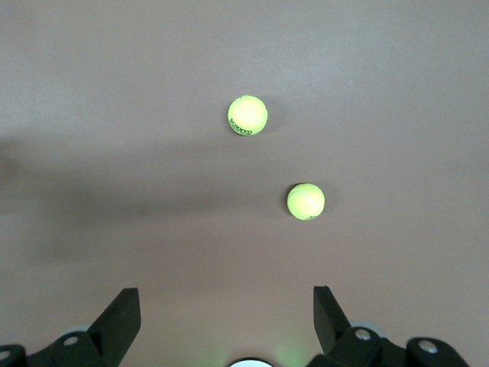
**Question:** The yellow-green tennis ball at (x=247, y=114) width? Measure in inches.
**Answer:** 2.6 in

